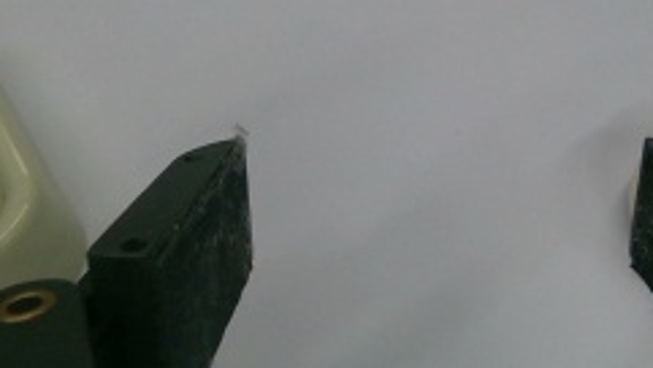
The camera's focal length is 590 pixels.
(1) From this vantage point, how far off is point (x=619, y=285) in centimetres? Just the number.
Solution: 17.6
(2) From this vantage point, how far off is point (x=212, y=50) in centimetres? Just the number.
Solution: 23.2
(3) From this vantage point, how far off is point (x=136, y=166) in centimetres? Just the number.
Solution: 20.3
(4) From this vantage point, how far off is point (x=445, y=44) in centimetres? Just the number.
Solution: 23.3
